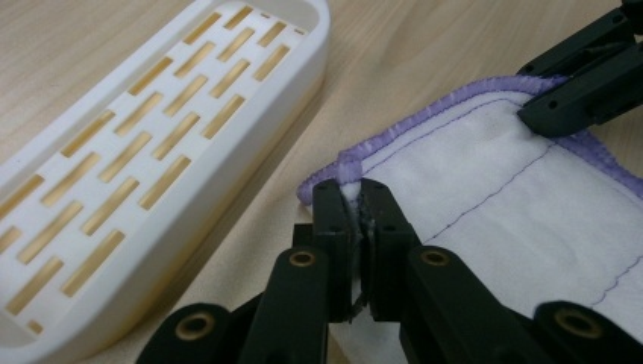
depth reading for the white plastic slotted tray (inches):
4
